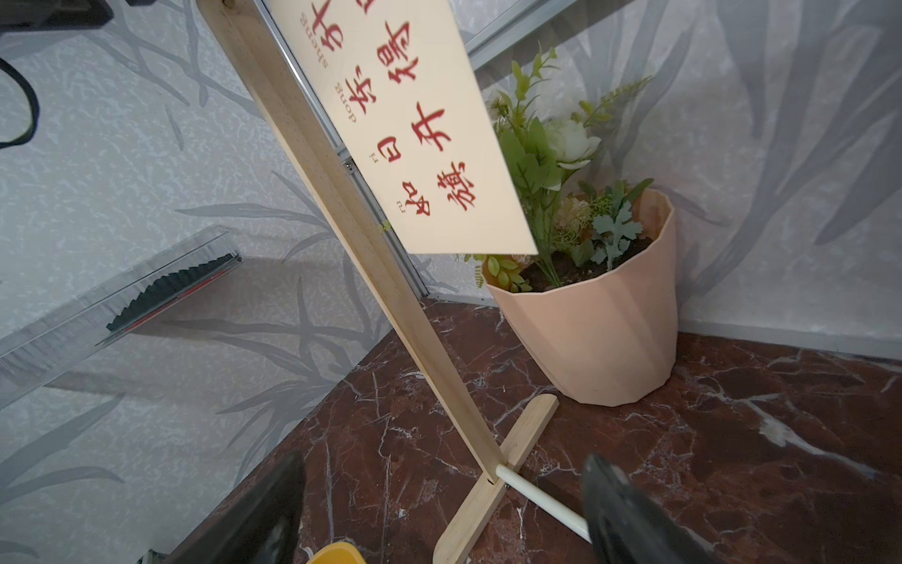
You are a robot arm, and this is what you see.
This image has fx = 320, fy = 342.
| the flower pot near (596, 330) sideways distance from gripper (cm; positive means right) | +14.5 |
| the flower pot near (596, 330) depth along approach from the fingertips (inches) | 7.4 |
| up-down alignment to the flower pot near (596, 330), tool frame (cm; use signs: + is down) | +8.2 |
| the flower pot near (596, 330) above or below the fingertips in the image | above |
